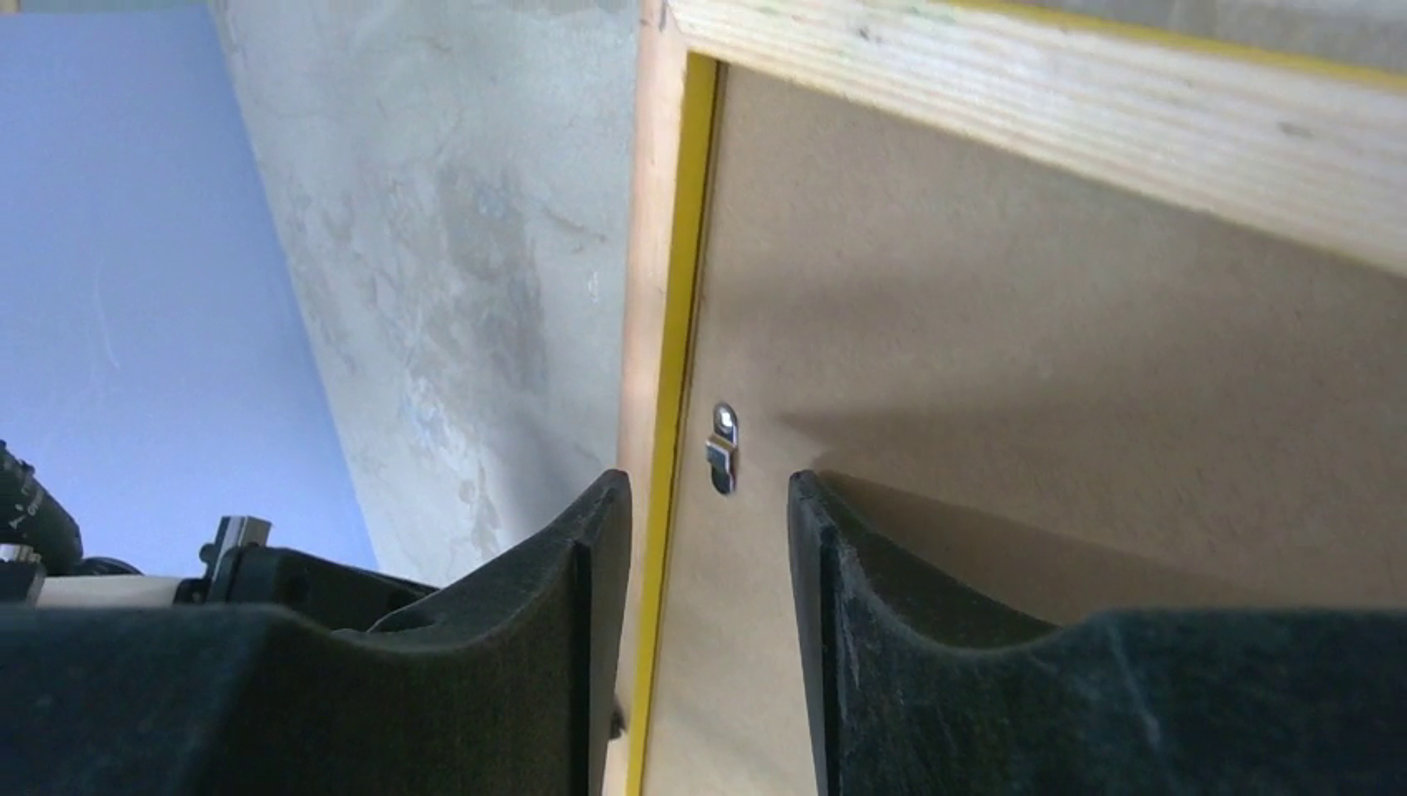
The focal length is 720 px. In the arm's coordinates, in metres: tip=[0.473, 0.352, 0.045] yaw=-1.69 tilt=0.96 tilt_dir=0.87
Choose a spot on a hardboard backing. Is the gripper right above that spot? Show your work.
Hardboard backing: at (1082, 377)
Going straight down, the gripper lands at: (771, 457)
Offset right in the image ~ 0.061 m
Offset up in the image ~ 0.038 m
Image right, in the arm's axes = (cos(yaw), sin(yaw)) = (cos(-1.69), sin(-1.69)) = (-0.119, -0.993)
Image up, in the arm's axes = (-sin(yaw), cos(yaw)) = (0.993, -0.119)
Move = offset right * image right + offset up * image up = 0.061 * (-0.119, -0.993) + 0.038 * (0.993, -0.119) = (0.030, -0.065) m
Target = tip + move = (0.473, 0.352) + (0.030, -0.065) = (0.503, 0.287) m
Length of the move = sqrt(0.030**2 + (-0.065)**2) = 0.072 m
Lined up (within 0.02 m)? 0.072 >= 0.02, so no
